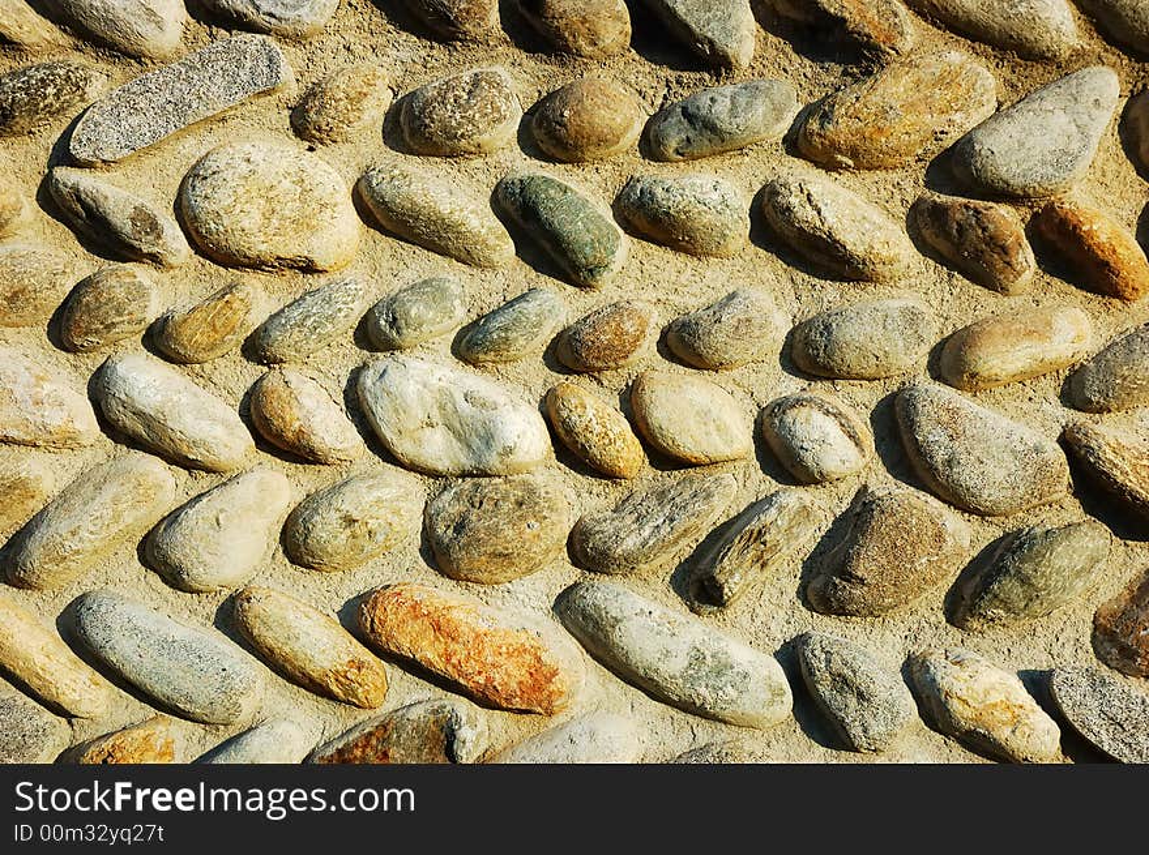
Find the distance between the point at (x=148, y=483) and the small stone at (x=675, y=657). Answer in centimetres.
About 39.0 cm apart.
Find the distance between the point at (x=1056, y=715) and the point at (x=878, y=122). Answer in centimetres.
About 42.8 cm apart.
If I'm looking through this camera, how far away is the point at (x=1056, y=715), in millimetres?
The point at (x=1056, y=715) sits about 1089 mm away.
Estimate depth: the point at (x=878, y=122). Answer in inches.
Close to 44.3 in.
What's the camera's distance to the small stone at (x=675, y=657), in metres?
1.104 m or so.
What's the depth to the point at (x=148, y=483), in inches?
The camera is 44.5 in from the point at (x=148, y=483).
